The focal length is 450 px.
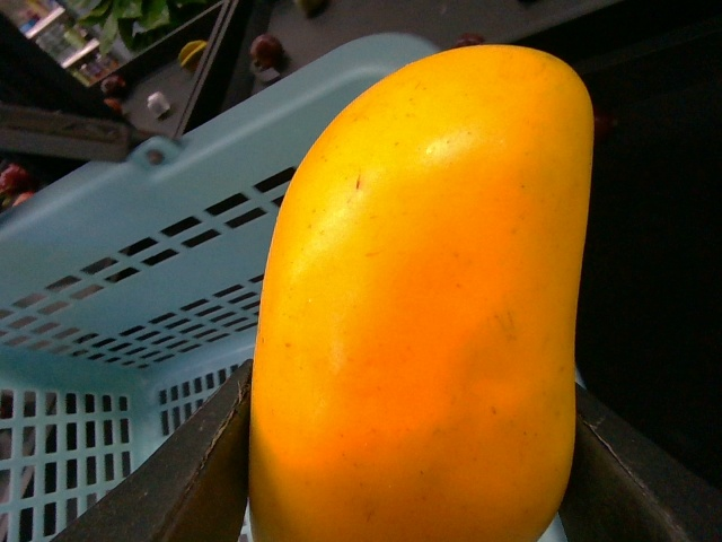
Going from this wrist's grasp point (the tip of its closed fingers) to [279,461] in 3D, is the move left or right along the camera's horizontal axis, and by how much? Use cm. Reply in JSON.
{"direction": "left", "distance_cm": 2.1}

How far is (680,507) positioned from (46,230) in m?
0.251

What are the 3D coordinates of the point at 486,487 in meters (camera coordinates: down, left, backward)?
(0.031, -0.018, -0.066)

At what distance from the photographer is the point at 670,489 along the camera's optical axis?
0.063 m

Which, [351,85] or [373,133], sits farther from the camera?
[351,85]

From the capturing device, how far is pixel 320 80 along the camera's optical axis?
0.593 feet

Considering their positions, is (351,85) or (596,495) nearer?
(596,495)

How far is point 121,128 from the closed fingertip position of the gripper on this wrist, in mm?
160

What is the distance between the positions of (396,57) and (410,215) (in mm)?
131

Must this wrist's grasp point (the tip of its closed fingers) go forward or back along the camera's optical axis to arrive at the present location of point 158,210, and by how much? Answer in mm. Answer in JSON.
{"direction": "forward", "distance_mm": 116}

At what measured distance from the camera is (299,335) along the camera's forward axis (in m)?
0.069

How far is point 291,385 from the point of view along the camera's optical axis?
6.9 cm

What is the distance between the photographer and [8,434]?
29.6 cm

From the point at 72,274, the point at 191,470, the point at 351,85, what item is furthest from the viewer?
the point at 72,274

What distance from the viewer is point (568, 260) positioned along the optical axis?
0.070 meters

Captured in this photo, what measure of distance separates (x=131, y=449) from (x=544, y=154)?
1.272 feet

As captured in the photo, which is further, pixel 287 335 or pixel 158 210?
pixel 158 210

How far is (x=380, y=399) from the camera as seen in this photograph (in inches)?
2.55

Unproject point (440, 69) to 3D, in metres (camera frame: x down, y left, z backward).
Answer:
(-0.034, -0.013, -0.072)

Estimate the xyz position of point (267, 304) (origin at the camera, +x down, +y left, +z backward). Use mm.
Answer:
(5, 16, -76)

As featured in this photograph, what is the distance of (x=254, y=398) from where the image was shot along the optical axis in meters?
0.078

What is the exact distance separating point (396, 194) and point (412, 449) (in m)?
0.037

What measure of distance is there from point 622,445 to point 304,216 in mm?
62

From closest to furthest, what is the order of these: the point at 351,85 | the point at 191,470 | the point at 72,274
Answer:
the point at 191,470
the point at 351,85
the point at 72,274

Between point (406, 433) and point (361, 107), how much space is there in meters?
0.052

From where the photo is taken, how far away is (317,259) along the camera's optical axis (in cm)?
6.9

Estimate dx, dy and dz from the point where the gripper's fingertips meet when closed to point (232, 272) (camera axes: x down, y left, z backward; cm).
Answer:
(-2.5, 8.8, -17.9)
